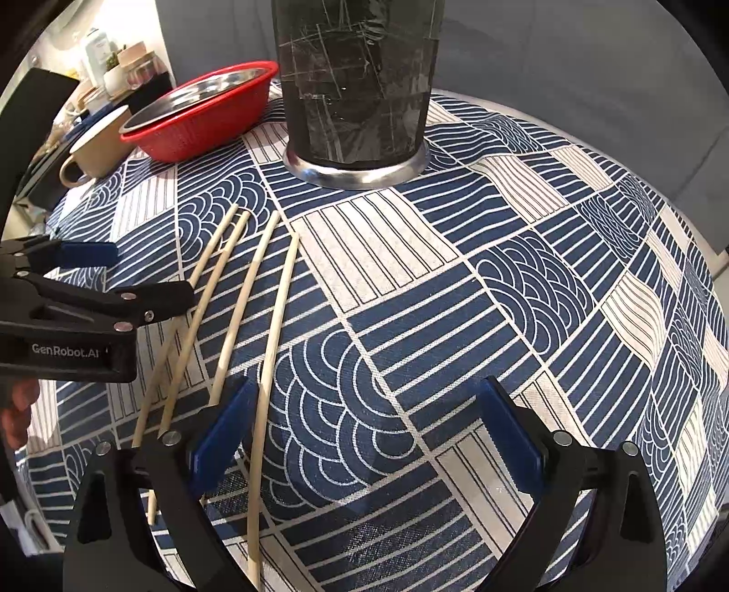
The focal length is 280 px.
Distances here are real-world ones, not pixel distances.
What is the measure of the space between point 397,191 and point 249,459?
0.177m

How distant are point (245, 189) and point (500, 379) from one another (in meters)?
0.200

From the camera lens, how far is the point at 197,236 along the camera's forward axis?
0.521 feet

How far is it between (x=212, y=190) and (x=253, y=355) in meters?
0.141

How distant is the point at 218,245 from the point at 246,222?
0.023 metres

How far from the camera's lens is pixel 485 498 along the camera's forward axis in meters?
0.091

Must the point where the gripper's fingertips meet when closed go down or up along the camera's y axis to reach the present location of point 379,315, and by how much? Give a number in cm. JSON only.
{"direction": "up", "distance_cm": 3.1}

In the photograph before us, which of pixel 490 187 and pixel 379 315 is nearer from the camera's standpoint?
pixel 379 315

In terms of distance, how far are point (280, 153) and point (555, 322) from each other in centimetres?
23.4

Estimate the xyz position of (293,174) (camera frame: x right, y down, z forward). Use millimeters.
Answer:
(-51, -94, 186)

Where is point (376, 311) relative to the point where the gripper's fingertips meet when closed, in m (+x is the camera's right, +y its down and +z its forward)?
(0.005, -0.033, 0.005)

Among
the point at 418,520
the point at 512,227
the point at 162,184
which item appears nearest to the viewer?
the point at 418,520

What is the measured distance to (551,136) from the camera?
0.249 metres

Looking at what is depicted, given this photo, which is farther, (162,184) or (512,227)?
(162,184)

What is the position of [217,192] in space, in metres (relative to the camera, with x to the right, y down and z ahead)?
(-0.110, -0.083, 0.179)

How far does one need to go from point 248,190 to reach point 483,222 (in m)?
0.163

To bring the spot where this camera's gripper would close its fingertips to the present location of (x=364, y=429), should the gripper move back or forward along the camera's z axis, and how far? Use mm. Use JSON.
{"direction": "back", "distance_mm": 21}

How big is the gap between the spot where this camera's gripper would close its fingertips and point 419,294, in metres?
0.050

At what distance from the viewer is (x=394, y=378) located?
119 mm

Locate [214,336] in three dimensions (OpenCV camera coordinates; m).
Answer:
(-0.075, 0.017, 0.126)

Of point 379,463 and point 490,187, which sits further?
point 490,187

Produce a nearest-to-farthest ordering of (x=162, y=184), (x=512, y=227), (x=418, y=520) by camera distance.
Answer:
(x=418, y=520) → (x=512, y=227) → (x=162, y=184)

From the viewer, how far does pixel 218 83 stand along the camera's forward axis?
222 millimetres

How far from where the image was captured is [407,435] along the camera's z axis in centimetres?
10.7

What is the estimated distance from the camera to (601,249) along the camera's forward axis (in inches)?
6.40

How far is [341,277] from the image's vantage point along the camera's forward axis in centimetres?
14.3

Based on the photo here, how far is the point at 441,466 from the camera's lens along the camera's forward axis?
0.100 metres
